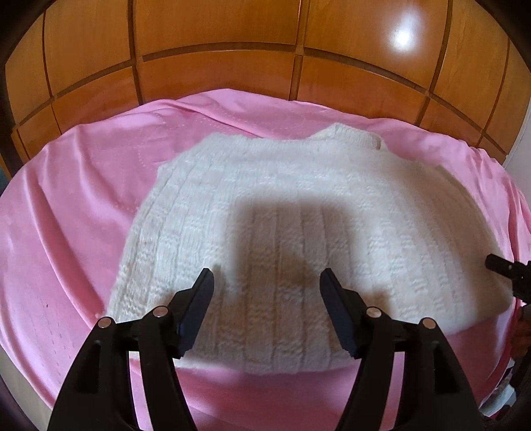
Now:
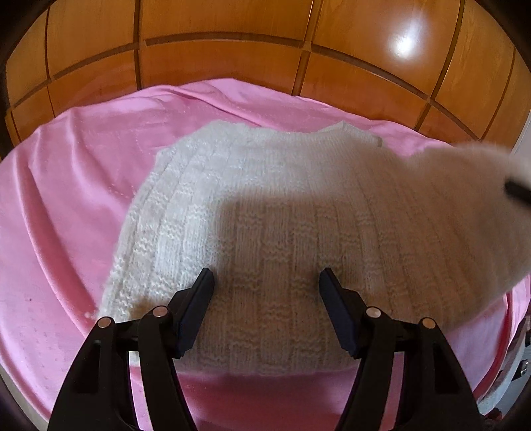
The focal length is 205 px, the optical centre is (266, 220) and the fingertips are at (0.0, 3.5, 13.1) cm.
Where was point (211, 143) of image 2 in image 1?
[208, 157]
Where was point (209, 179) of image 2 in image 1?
[205, 192]
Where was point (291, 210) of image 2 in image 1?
[279, 219]
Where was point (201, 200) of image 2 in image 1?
[197, 212]
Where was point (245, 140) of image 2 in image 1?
[241, 152]
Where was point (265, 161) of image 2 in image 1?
[257, 172]
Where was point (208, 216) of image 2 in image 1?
[202, 226]
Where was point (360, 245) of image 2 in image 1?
[349, 251]
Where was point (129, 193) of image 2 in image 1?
[133, 208]
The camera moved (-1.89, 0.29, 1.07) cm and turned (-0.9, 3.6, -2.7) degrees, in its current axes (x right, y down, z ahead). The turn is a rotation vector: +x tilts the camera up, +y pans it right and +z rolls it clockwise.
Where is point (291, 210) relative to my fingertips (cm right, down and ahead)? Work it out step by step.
Match in image 1: (279, 219)
Lens distortion: small
Corrected for the turn = (279, 219) rotated by (0.9, -3.6, 2.7) degrees = (266, 216)
Disparity in x = 266 - 291 = -25 px
Pixels from centre = 266 - 266 = 0 px
Depth = (focal length * move right - pixels from centre * move ahead) / disparity = (205 * (-1.89) - 0 * 1.07) / (-25) = (-387.45 - 0) / (-25) = -387.45 / (-25) = 15.5 cm
Right of the camera = (x - centre x) * depth / focal length = (291 - 266) * 15.5 / 205 = 1.9 cm
Down from the camera = (y - centre y) * depth / focal length = (210 - 220) * 15.5 / 205 = -0.8 cm
From the fingertips = (right, down, depth) - fingertips = (1.9, -0.8, 15.5) - (0.0, 3.5, 13.1) = (1.9, -4.3, 2.4) cm
Would the fingertips close on that exact spot? no
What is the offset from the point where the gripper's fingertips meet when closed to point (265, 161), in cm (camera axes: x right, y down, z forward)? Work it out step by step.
Match in image 1: (257, 172)
Lens distortion: small
Corrected for the turn = (257, 172) rotated by (0.9, -3.6, 2.7) degrees = (246, 168)
Disparity in x = 246 - 265 = -19 px
Pixels from centre = 246 - 266 = -20 px
Depth = (focal length * move right - pixels from centre * move ahead) / disparity = (205 * (-1.89) - (-20) * 1.07) / (-19) = (-387.45 - (-21.4)) / (-19) = -366.05 / (-19) = 19.3 cm
Right of the camera: about -0.1 cm
Down from the camera: about -5.8 cm
From the fingertips = (right, down, depth) - fingertips = (-0.1, -5.8, 19.3) - (0.0, 3.5, 13.1) = (-0.1, -9.3, 6.2) cm
Would the fingertips close on that exact spot? no
